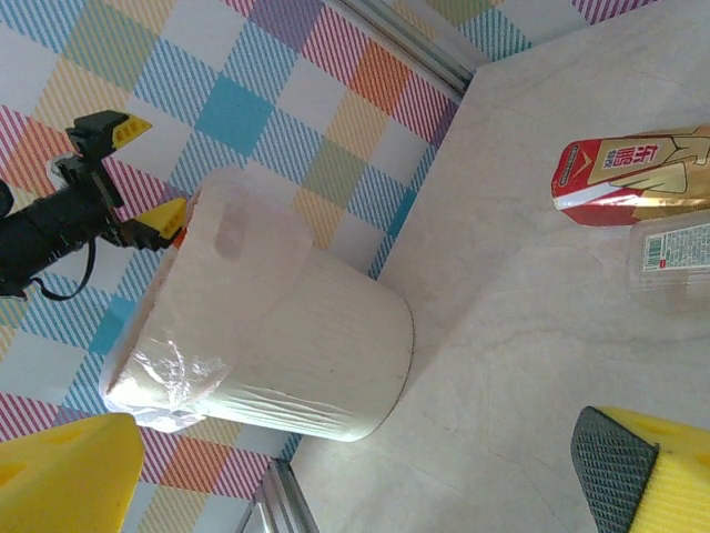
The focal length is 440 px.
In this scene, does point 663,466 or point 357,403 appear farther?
point 357,403

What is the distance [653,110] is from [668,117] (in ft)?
0.064

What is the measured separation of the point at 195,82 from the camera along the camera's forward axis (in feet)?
1.996

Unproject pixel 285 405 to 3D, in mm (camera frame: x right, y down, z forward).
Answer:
(-71, 153, 483)

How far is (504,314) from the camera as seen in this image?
441 mm

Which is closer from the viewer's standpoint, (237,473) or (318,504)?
(318,504)

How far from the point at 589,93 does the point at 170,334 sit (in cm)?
49.4

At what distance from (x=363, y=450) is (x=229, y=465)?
298mm

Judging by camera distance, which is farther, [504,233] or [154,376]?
[504,233]

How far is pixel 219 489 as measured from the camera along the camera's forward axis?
2.370 feet

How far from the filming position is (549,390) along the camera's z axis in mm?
365

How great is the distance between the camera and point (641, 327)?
0.323 meters

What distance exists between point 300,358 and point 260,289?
3.47 inches

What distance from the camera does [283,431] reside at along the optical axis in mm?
751

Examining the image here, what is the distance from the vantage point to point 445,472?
1.386 feet

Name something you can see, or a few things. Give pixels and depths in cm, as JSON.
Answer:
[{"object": "loose liner", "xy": [227, 249], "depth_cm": 42.3}]

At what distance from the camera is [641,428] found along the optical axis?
7.8cm

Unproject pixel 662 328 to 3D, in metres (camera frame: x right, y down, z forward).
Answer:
(0.226, 0.043, 0.311)
